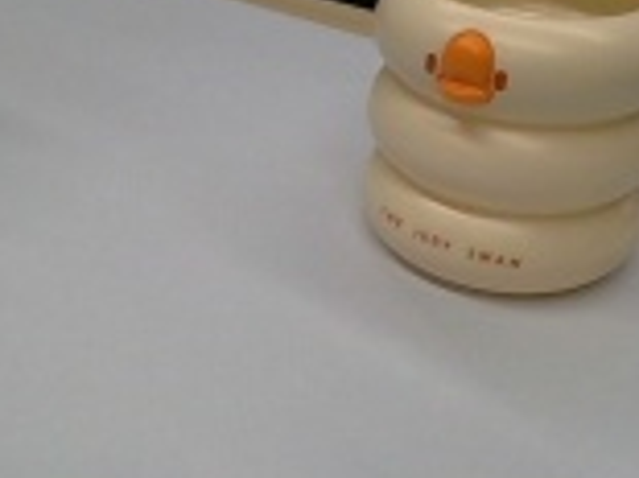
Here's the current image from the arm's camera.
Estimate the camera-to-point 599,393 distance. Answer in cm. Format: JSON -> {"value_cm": 27.6}
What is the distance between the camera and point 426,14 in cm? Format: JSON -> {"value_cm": 27.8}
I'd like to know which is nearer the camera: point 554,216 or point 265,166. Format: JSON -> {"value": "point 554,216"}
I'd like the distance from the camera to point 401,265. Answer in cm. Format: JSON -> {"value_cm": 32.8}
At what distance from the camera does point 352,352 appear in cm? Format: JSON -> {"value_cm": 28.6}
